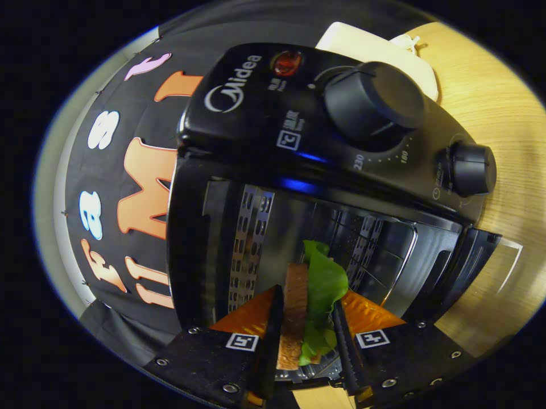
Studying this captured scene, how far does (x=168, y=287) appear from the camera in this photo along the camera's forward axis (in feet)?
1.897

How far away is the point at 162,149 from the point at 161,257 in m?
0.409

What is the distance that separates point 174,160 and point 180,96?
250 millimetres

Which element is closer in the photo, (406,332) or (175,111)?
(406,332)

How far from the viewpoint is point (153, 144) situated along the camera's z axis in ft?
1.544

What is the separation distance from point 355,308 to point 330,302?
1.7cm

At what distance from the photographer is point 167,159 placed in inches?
19.18

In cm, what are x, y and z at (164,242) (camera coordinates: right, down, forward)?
(-37.3, 13.7, 54.0)

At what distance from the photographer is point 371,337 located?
0.054 m

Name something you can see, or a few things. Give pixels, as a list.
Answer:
- smaller knob (469, 167)
- wire rack (364, 250)
- toaster oven (324, 170)
- food (301, 307)
- opened glass door (492, 261)
- wooden bench (523, 142)

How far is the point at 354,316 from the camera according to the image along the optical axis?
0.266 feet

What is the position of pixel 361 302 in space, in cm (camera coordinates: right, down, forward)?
(5.5, 7.3, 9.5)

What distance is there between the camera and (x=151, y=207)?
0.511 meters

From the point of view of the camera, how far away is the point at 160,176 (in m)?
0.495

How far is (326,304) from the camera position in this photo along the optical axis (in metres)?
0.100

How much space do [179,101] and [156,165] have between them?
0.241 meters
